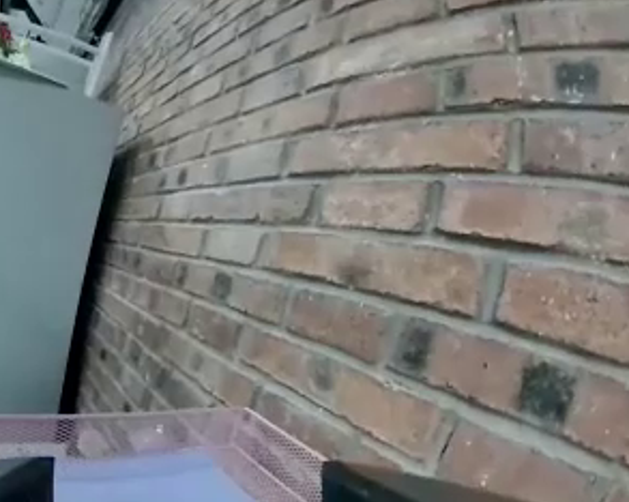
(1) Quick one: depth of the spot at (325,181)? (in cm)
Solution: Approximately 37.5 cm.
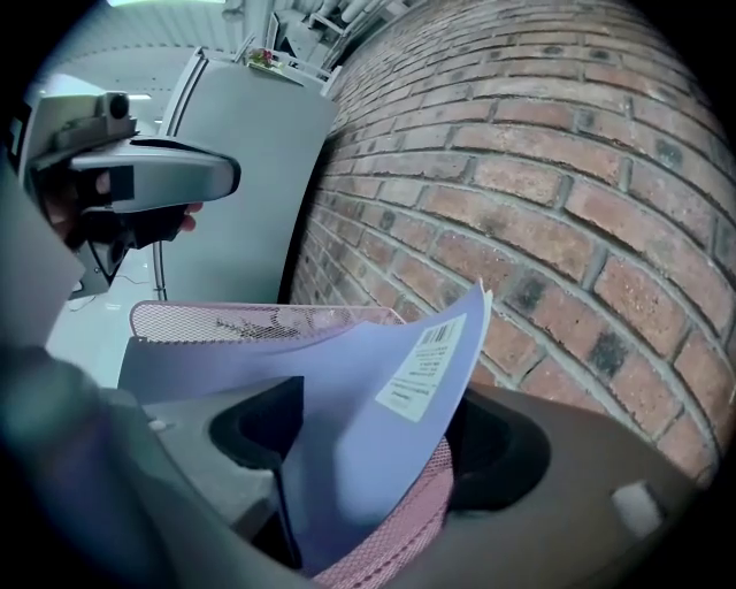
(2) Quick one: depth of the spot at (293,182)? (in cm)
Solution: Approximately 53.1 cm.
